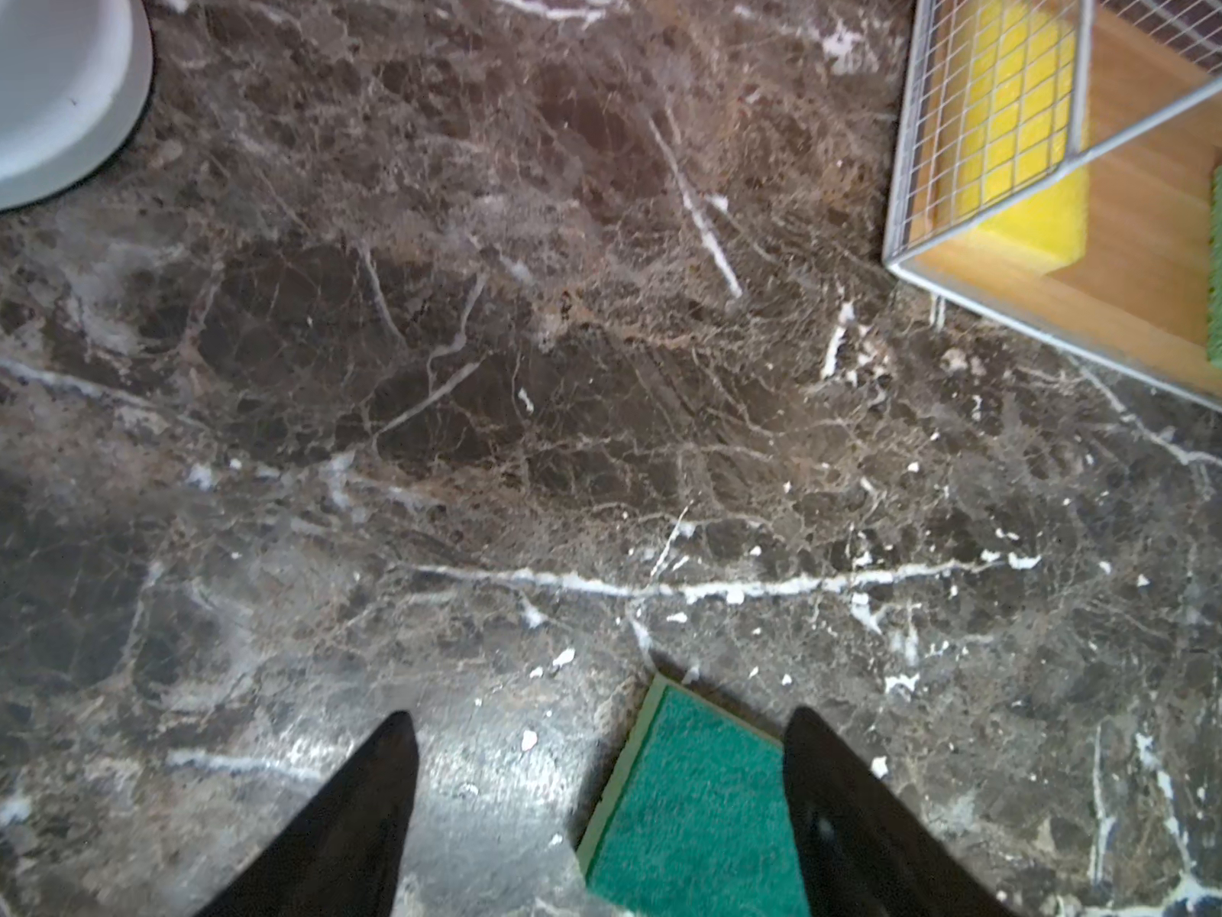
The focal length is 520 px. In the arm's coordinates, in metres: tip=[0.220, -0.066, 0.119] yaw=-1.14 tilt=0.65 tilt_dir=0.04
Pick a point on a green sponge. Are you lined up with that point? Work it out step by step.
Green sponge: pixel (690, 835)
Where the gripper would land if lowered straight down: (521, 620)
Gap right in the image ≈ 0.060 m
Gap up in the image ≈ -0.071 m
Image right, in the arm's axes = (cos(yaw), sin(yaw)) = (cos(-1.14), sin(-1.14)) = (0.418, -0.909)
Image up, in the arm's axes = (-sin(yaw), cos(yaw)) = (0.909, 0.418)
Move = gap right × image right + gap up × image up = 0.060 × (0.418, -0.909) + (-0.071) × (0.909, 0.418) = (-0.039, -0.084) m
Goal = tip + move = (0.220, -0.066) + (-0.039, -0.084) = (0.181, -0.150) m
Distance to move = √((-0.039)² + (-0.084)²) = 0.093 m
Lined up (within 0.02 m)? 0.093 ≥ 0.02, so no
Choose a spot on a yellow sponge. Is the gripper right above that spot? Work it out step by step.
Yellow sponge: pixel (1010, 65)
Where the gripper would land if lowered straight down: (521, 620)
Gap right in the image ≈ 0.221 m
Gap up in the image ≈ 0.233 m
Image right, in the arm's axes = (cos(yaw), sin(yaw)) = (cos(-1.14), sin(-1.14)) = (0.418, -0.909)
Image up, in the arm's axes = (-sin(yaw), cos(yaw)) = (0.909, 0.418)
Move = gap right × image right + gap up × image up = 0.221 × (0.418, -0.909) + 0.233 × (0.909, 0.418) = (0.304, -0.103) m
Goal = tip + move = (0.220, -0.066) + (0.304, -0.103) = (0.524, -0.169) m
Distance to move = √(0.304² + (-0.103)²) = 0.321 m
Lined up (within 0.02 m)? 0.321 ≥ 0.02, so no
